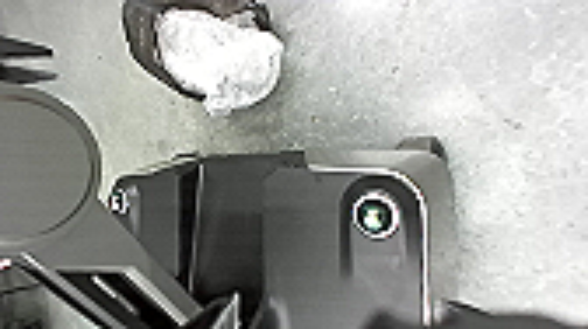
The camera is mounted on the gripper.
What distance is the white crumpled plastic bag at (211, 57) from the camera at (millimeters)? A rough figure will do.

~574 mm

